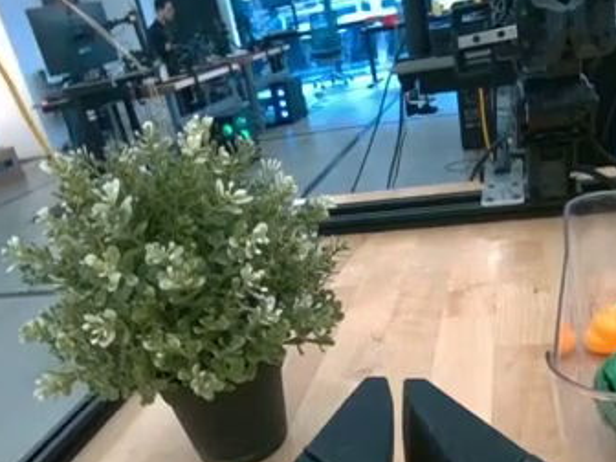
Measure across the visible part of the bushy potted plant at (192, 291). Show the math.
Physical span ≈ 16.0 cm
Opposite edges: (39, 214), (304, 347)
Apparent span = sqrt((304 - 39)^2 + (347 - 214)^2) = 297 px
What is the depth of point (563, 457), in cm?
35.3
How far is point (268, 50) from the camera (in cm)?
486.1
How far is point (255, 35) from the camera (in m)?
4.82
